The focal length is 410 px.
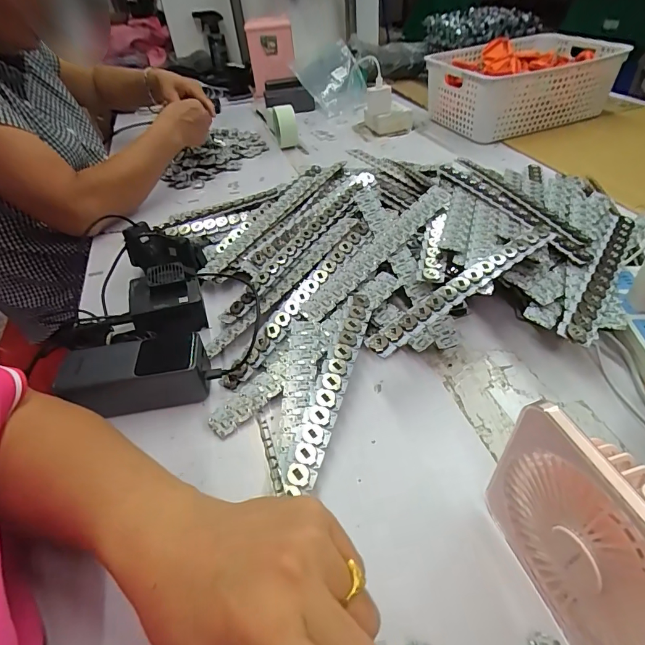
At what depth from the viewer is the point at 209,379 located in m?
0.409

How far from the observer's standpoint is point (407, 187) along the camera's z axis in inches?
23.38

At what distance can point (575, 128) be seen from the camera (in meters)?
0.863

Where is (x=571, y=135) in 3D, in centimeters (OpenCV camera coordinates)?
(52.4, -39.3, 86.0)

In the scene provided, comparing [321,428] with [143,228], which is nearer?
[321,428]

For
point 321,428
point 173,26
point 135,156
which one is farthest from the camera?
point 173,26

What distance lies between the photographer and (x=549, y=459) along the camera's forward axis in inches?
9.68

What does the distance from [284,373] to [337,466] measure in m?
0.106

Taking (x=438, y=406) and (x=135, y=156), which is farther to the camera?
(x=135, y=156)

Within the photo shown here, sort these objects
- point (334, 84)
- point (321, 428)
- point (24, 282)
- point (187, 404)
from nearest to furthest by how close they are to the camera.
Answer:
1. point (321, 428)
2. point (187, 404)
3. point (24, 282)
4. point (334, 84)

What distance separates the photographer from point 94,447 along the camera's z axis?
268 millimetres

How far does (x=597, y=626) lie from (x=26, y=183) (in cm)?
80.0

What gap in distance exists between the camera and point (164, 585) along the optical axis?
0.564 feet

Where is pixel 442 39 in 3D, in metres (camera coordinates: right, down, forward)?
(0.314, -0.743, 1.076)

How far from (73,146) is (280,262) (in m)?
0.546

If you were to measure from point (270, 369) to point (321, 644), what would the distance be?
286 mm

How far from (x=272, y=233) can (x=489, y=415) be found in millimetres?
361

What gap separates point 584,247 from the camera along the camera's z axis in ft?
1.498

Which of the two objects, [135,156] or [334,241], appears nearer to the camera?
[334,241]

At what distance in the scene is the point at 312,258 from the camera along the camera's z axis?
0.511 metres

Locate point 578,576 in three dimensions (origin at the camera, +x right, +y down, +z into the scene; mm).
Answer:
(141, 140, 225)

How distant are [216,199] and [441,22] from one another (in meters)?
0.770

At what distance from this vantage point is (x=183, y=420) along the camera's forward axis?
0.398 meters
